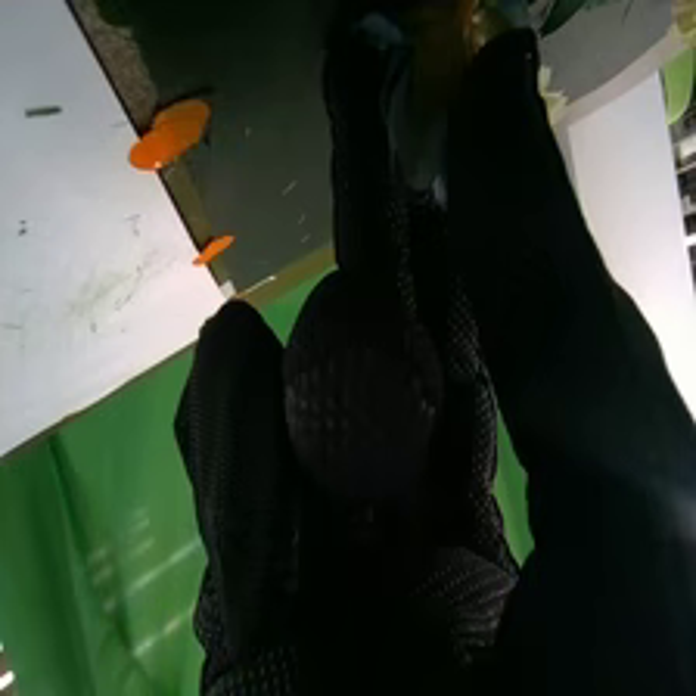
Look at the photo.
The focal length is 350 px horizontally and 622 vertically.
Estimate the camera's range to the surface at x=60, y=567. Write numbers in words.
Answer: one hundred thirteen centimetres
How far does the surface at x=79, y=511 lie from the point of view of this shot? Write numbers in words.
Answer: one hundred fifteen centimetres
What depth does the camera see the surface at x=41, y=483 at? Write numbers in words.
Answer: one hundred twelve centimetres
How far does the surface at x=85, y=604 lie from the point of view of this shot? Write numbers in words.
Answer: one hundred fifteen centimetres
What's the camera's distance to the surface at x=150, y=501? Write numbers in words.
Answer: one hundred twenty centimetres
